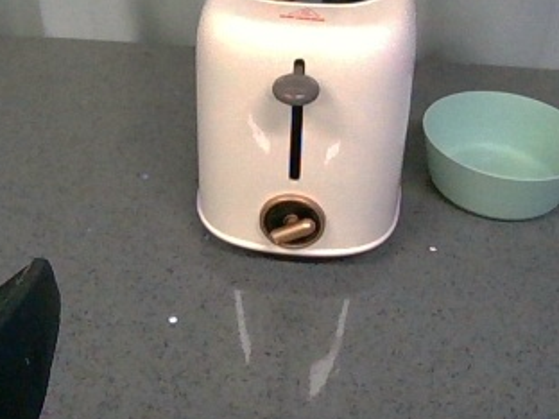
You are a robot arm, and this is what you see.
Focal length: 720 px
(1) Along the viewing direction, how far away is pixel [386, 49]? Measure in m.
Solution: Roughly 0.370 m
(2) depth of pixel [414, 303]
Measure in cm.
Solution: Roughly 43.7 cm
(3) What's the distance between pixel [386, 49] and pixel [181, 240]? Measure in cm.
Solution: Roughly 19.0 cm
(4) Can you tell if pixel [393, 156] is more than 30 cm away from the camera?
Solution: Yep
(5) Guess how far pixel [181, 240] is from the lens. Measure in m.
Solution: Roughly 0.473 m
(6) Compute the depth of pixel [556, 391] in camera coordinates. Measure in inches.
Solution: Roughly 15.3 in
